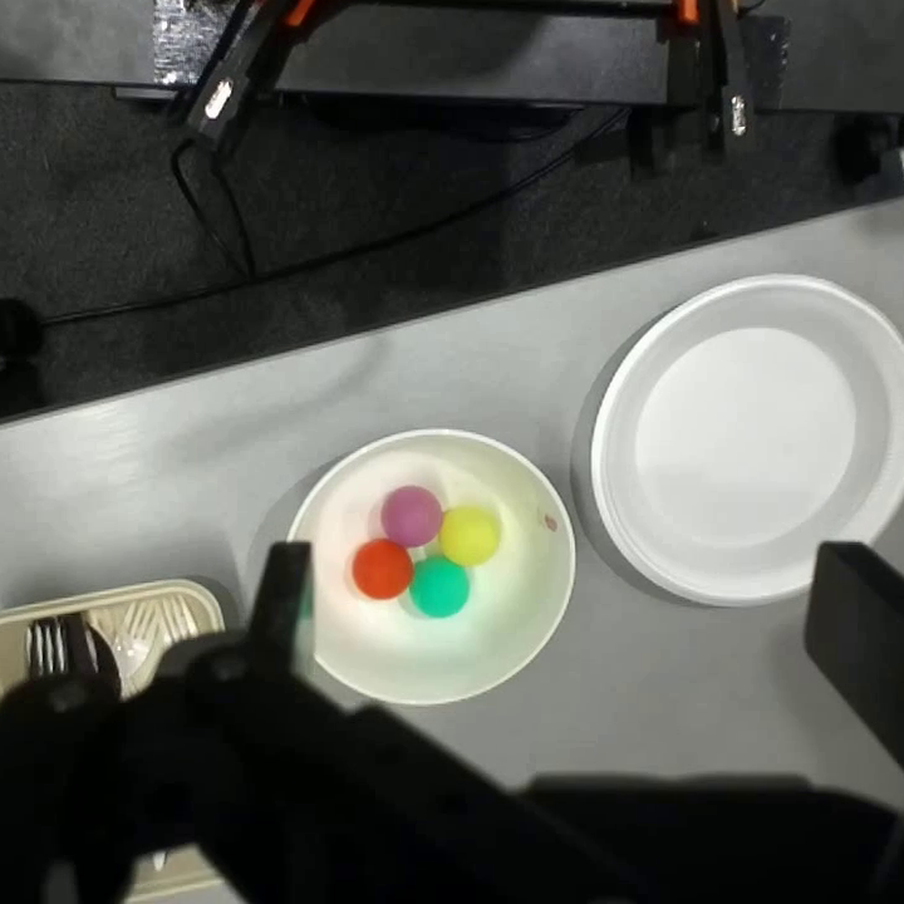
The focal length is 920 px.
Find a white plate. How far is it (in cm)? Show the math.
Pixel: (757, 428)
Edges: (612, 540), (898, 333)
Span in pixels = sqrt((898 - 612)^2 + (540 - 333)^2) = 353 px
Physical span: about 22.2 cm
Distance = focal length * physical span / span in pixels = 920 * 22.2 / 353 = 57.9 cm
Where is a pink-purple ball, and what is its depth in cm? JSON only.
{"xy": [411, 510], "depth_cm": 58.7}
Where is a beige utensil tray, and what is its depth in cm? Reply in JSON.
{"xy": [155, 613], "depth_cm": 61.8}
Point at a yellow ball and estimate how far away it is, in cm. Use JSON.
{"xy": [467, 535], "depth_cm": 57.8}
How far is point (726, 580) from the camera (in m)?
0.629
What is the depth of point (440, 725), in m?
0.668
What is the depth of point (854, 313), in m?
0.580
